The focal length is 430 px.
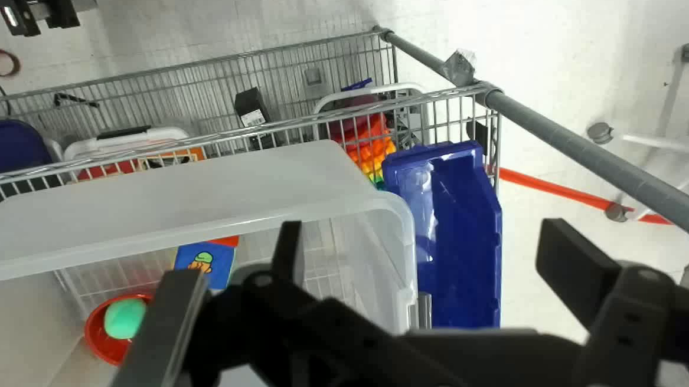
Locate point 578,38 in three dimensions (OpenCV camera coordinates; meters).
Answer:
(0.568, -0.378, 1.047)

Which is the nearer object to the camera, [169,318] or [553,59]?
[169,318]

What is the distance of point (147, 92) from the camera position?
0.816m

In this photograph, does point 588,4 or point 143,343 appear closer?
point 143,343

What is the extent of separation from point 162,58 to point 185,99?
87 millimetres

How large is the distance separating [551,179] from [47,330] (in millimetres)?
1228

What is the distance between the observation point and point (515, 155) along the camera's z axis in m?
1.197

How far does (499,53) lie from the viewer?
1.027 m

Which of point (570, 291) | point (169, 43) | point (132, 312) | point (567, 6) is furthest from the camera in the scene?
point (567, 6)

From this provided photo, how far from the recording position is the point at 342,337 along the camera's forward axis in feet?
0.285

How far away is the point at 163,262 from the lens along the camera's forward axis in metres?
0.682

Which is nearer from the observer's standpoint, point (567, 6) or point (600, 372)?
point (600, 372)

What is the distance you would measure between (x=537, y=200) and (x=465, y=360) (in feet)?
4.321

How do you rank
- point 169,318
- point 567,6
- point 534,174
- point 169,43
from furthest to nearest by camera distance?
point 534,174 > point 567,6 > point 169,43 > point 169,318

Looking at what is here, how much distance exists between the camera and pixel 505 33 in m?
1.007

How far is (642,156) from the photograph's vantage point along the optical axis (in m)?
1.225

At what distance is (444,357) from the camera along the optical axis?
0.090m

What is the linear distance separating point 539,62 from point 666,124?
1.439ft

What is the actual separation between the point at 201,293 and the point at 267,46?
827 mm

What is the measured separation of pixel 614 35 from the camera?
1.064 m

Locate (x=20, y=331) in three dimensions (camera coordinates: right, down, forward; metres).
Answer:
(-0.432, 0.185, 0.582)

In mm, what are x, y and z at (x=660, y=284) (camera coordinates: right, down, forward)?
(82, 24, 112)

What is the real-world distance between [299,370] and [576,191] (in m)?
1.365
